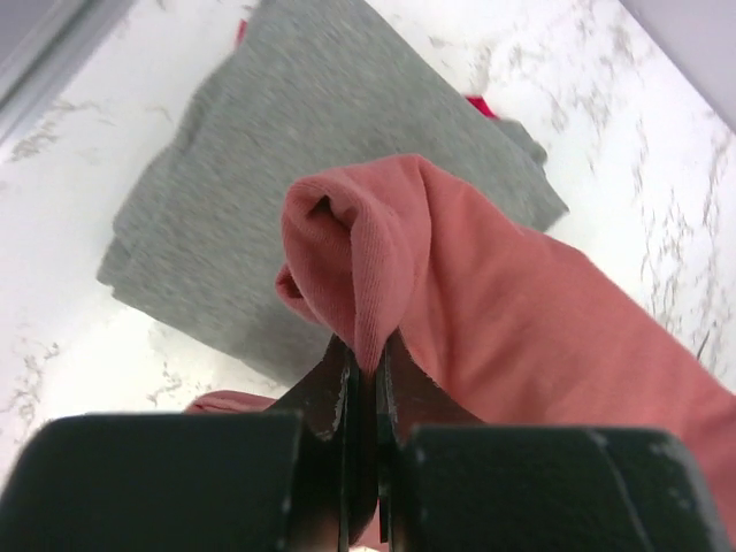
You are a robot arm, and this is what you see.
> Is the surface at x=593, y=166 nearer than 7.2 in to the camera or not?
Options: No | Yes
No
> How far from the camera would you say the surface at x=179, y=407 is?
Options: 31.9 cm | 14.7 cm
31.9 cm
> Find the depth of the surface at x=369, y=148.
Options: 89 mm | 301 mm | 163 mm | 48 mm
301 mm
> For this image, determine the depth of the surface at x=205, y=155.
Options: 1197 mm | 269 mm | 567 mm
269 mm
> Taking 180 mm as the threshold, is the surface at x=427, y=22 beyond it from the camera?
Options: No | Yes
Yes
